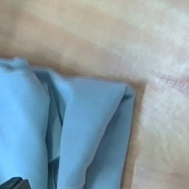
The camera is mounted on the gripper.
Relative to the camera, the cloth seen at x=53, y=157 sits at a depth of 20 cm.
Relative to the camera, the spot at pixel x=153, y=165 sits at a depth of 18 cm.
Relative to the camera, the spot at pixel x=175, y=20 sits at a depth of 18 cm.
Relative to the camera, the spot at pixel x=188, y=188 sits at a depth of 18 cm.
